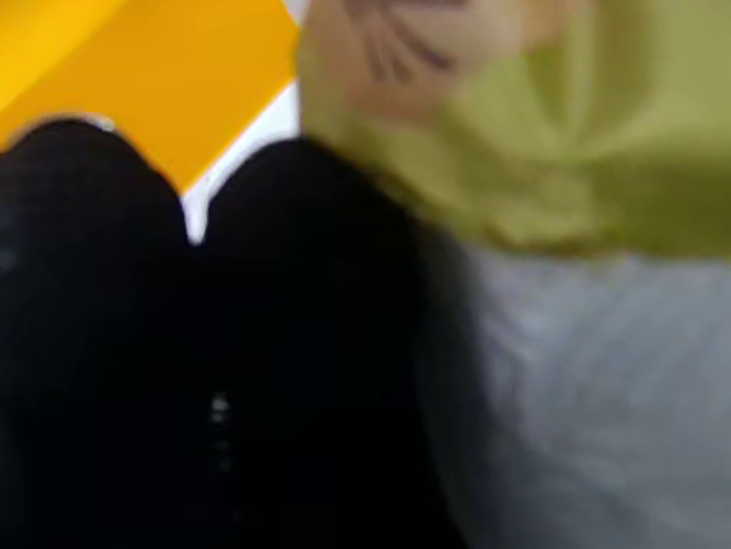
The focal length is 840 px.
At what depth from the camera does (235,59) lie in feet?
0.862

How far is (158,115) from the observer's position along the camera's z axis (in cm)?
24.9

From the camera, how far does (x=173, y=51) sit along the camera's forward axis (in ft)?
0.854

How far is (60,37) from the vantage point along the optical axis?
24.7 cm

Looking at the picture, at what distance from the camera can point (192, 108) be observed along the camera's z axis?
25.2 cm

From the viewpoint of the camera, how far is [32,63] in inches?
9.54
